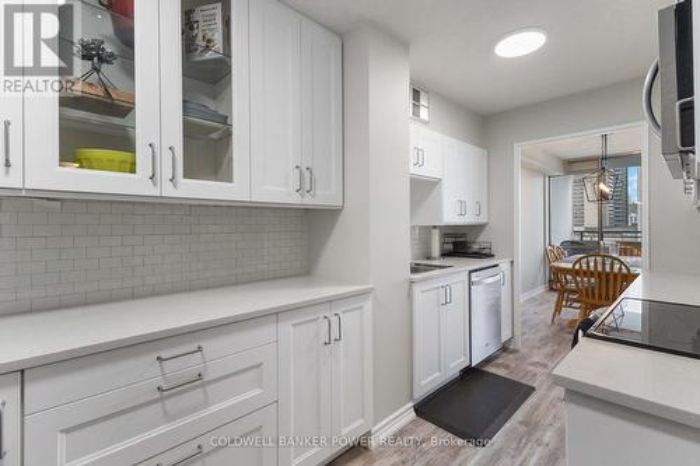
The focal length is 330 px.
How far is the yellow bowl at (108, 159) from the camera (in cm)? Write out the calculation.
Endpoints: (74, 157), (135, 162)
Physical size ≈ 22.6 cm
Size in the image = √((135 − 74)² + (162 − 157)²) = 61 px
Depth = focal length × physical size ÷ size in the image = 330 × 22.6 ÷ 61 = 122.3 cm
